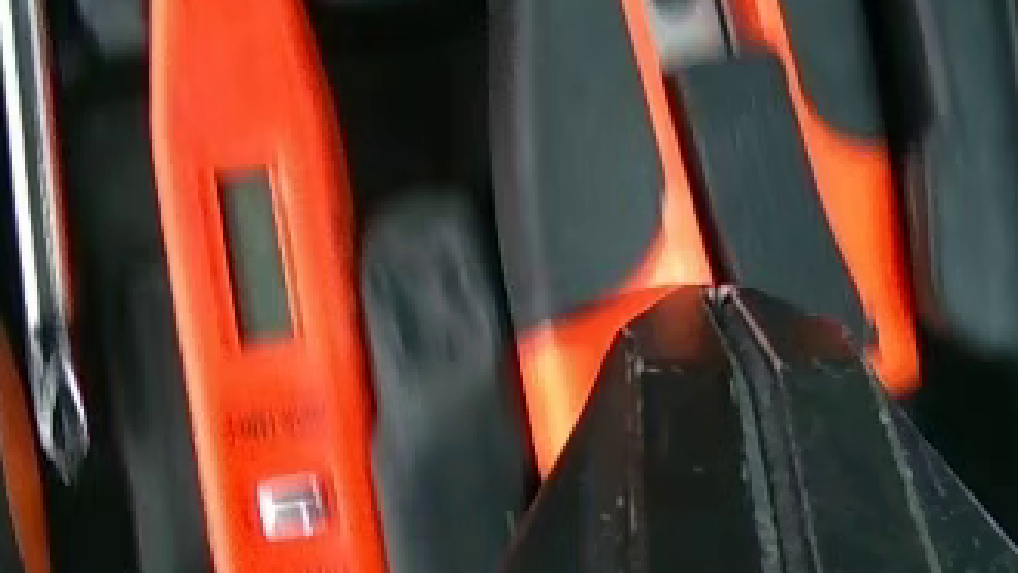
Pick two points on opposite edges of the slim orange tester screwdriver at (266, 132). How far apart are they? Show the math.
Real size ≈ 1.6 cm
Endpoints: (154, 148), (338, 123)
Size in the image = √((338 - 154)² + (148 - 123)²) = 186 px
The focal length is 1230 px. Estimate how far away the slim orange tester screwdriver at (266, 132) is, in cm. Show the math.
Depth = focal length · real size / size in the image = 1230 · 1.6 / 186 = 10.6 cm
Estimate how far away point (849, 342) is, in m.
0.092
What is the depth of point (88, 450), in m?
0.115
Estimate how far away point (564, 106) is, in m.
0.107
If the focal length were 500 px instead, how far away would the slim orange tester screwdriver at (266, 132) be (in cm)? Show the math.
Depth = focal length · real size / size in the image = 500 · 1.6 / 186 = 4.3 cm
